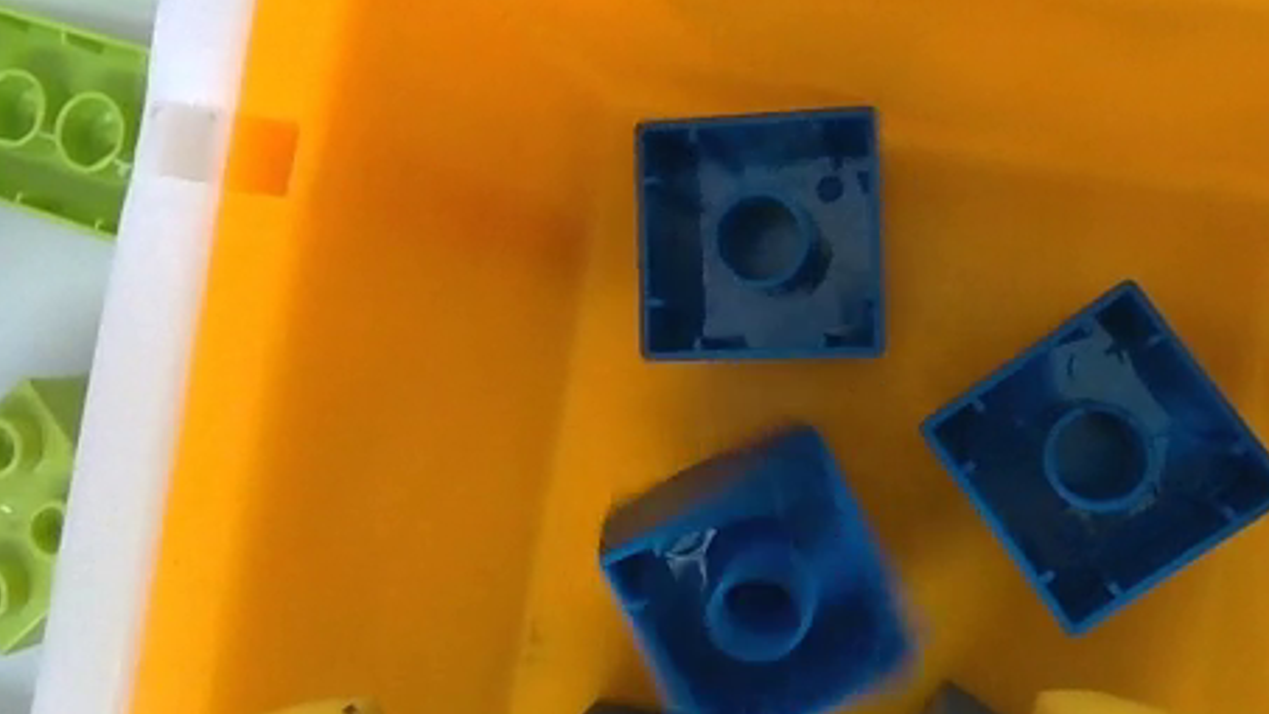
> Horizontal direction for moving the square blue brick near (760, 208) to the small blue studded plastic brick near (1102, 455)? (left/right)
right
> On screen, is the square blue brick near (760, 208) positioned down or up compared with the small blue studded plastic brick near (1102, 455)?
up
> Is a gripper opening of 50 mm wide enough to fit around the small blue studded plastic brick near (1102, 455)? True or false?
true
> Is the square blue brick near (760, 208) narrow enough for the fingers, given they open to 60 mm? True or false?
true
